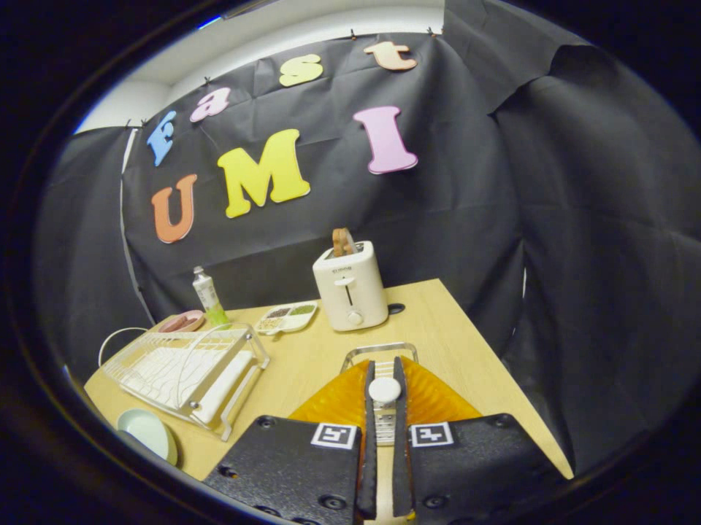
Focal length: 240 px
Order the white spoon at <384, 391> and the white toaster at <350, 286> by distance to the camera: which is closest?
The white spoon
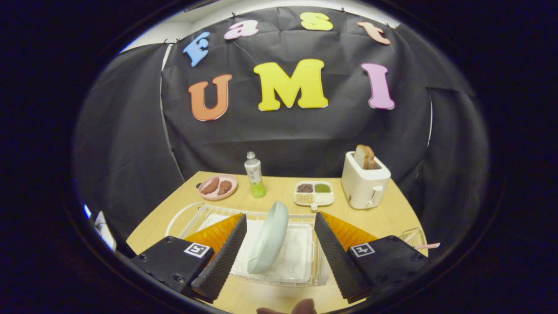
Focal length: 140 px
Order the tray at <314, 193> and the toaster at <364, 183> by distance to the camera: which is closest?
The toaster
